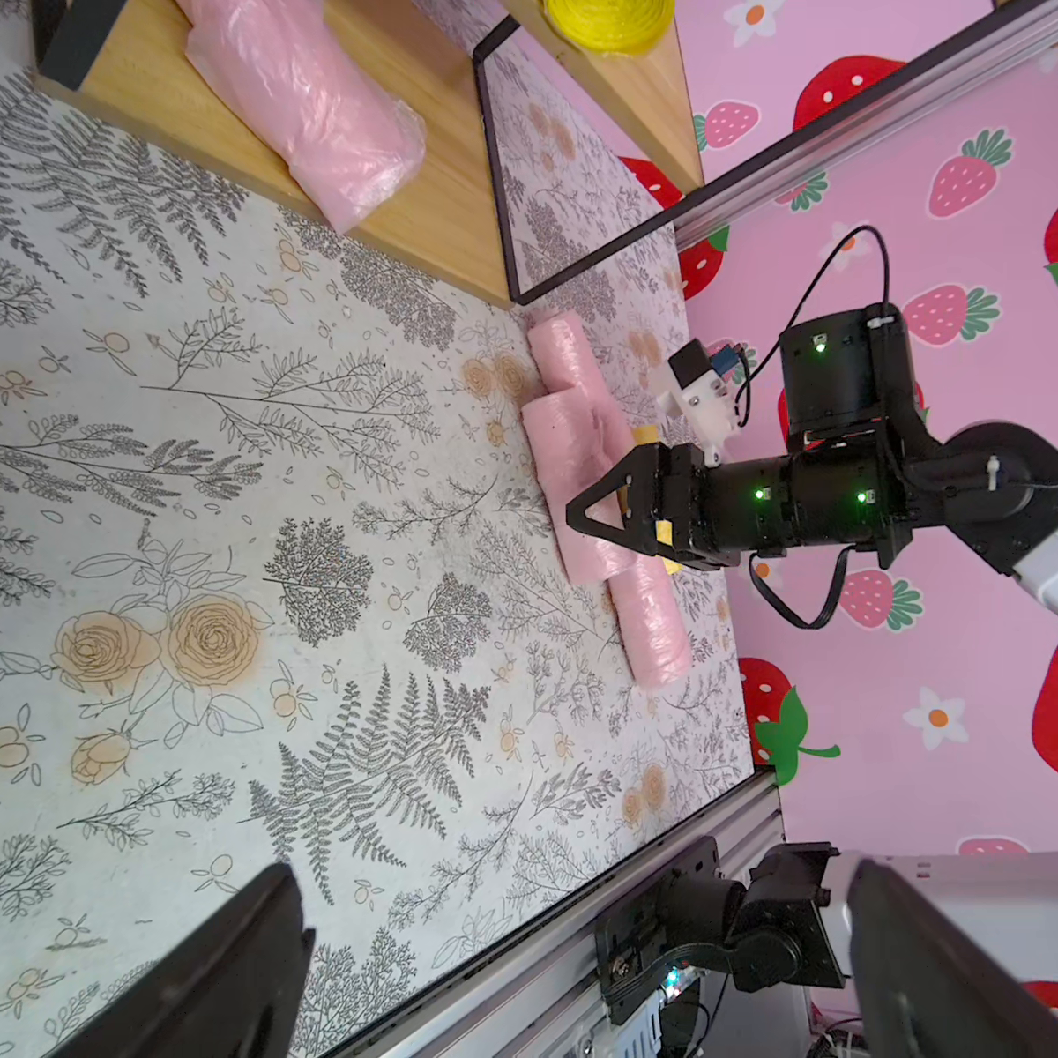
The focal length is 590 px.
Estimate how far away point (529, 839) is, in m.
0.397
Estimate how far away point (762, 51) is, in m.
0.634
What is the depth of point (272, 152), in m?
0.317
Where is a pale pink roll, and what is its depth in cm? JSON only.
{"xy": [651, 622], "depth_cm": 50.9}
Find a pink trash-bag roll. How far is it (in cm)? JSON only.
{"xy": [264, 53], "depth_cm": 27.3}
